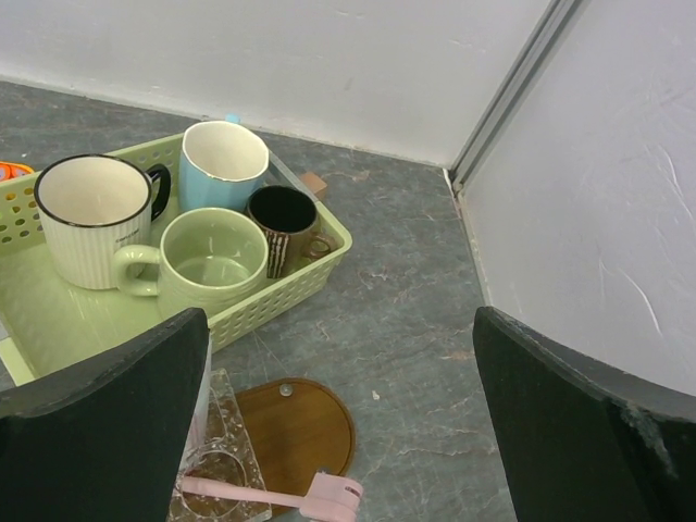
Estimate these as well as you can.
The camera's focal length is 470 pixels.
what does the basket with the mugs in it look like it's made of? it looks like it's made of plastic.
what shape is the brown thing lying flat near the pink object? it looks round, like a disc.
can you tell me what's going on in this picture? a gripper is reaching over a grey marbled surface with a green basket of mugs, a round brown board-like item and a pink long-handled object, next to white walls.
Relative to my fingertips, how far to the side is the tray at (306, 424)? left: 31 mm
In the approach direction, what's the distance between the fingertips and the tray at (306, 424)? 63 mm
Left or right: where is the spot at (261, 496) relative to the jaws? left
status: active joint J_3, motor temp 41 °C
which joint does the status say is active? J_3
